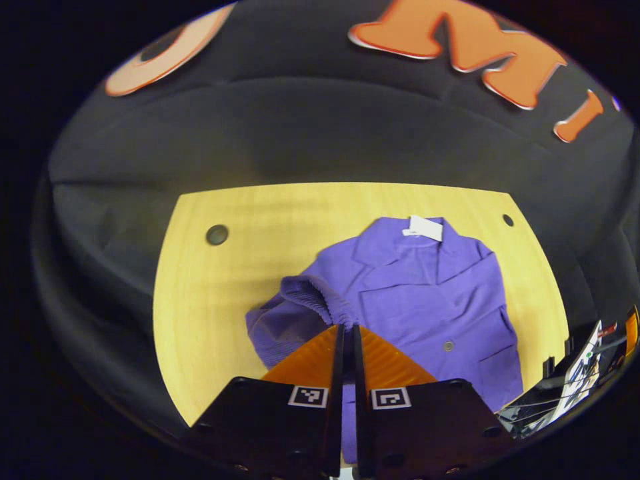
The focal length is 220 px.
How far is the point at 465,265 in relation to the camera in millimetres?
405

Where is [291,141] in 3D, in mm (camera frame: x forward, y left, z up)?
(379, 62, 219)

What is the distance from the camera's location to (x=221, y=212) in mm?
480

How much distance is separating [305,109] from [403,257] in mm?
378

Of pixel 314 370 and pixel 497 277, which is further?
pixel 497 277

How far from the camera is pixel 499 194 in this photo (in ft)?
1.958

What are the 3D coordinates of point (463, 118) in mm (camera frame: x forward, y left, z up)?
(280, -265, 277)

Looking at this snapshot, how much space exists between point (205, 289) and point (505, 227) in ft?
2.792

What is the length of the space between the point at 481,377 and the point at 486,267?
0.304 m

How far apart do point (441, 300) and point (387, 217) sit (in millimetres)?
254

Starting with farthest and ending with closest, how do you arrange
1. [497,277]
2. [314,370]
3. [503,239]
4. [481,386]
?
[503,239], [497,277], [481,386], [314,370]

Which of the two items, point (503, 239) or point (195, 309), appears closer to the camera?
point (195, 309)

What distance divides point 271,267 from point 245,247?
79mm

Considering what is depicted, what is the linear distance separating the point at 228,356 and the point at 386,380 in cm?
33.8

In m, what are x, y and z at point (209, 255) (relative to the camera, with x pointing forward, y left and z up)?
(0.415, 0.239, -0.034)

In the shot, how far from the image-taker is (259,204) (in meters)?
0.499

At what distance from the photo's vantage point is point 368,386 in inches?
2.67

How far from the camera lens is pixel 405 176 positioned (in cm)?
51.8

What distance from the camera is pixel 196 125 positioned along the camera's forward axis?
295 mm

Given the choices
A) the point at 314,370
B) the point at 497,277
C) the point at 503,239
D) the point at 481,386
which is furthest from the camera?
the point at 503,239

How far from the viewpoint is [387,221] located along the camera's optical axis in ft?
1.544

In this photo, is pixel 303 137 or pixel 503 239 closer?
pixel 303 137

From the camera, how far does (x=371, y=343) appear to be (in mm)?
110
